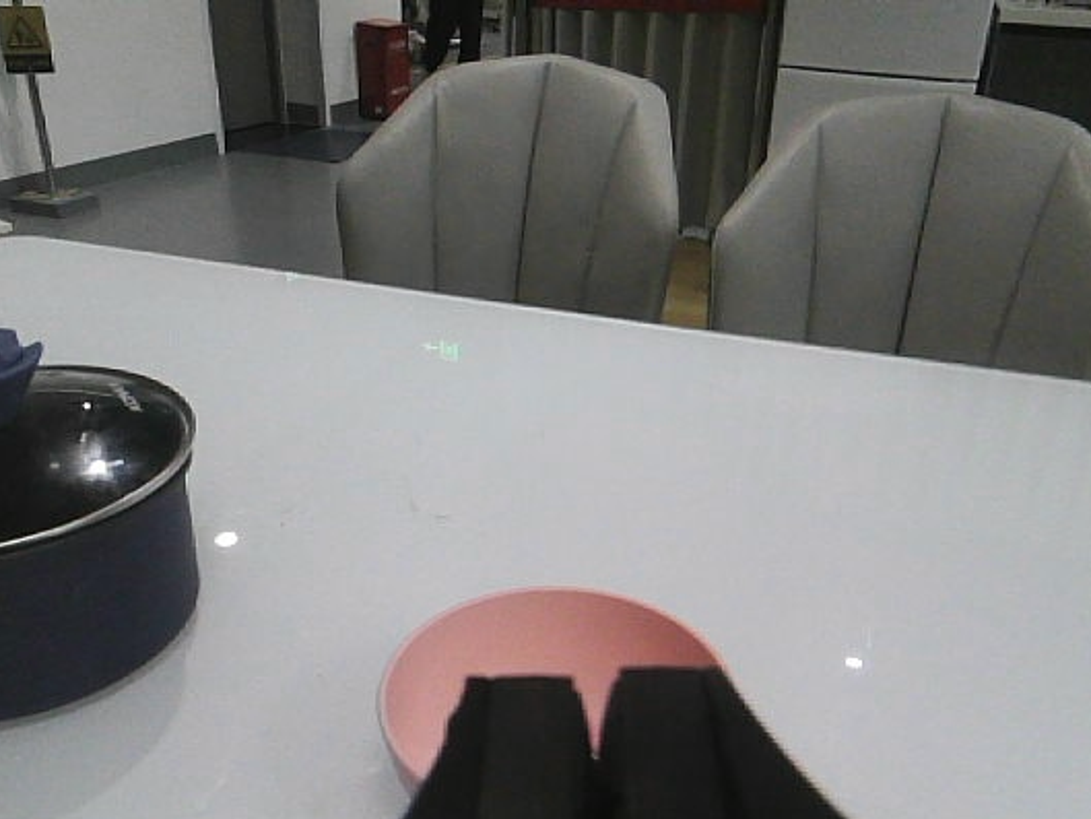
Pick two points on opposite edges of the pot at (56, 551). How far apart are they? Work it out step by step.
Physical span ≈ 16.4 cm
Opposite edges: (57, 368), (57, 704)
Apparent span = 704 - 368 = 336 px
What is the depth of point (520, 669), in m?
0.436
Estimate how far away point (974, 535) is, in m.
0.610
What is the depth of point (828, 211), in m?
1.254
